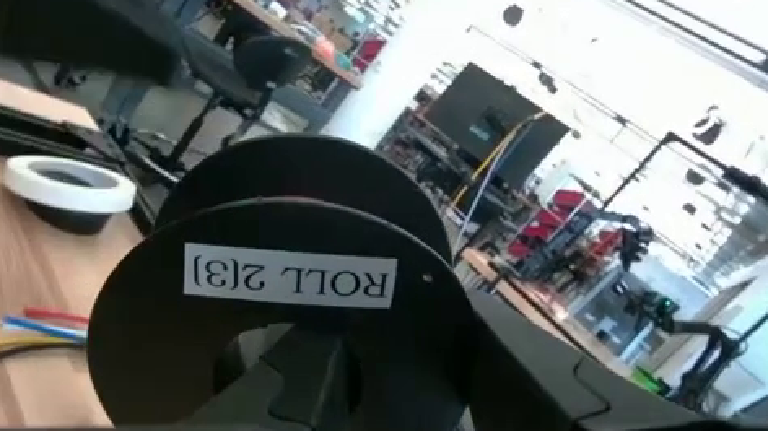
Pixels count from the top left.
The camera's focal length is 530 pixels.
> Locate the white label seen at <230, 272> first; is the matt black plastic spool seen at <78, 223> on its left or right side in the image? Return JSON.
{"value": "left"}
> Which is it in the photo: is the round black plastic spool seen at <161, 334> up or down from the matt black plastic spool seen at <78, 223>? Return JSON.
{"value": "down"}
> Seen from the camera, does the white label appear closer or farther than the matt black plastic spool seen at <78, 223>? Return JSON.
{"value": "closer"}
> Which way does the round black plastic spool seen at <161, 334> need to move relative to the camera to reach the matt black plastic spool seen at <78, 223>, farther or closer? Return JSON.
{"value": "farther"}
